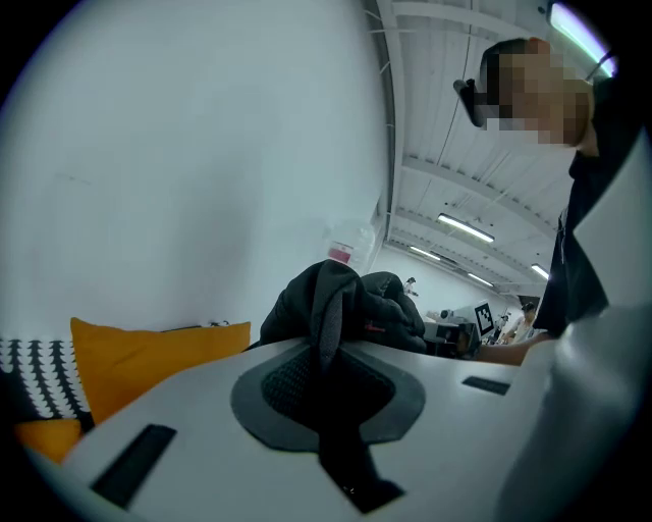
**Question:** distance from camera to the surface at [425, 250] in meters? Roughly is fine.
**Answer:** ~4.7 metres.

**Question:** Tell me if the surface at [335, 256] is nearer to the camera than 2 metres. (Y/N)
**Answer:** Y.

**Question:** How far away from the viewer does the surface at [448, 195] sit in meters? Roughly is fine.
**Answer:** ~2.2 metres.

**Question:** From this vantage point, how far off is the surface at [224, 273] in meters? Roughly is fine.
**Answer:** ~0.5 metres.

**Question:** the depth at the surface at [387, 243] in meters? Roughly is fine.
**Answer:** ~5.9 metres.

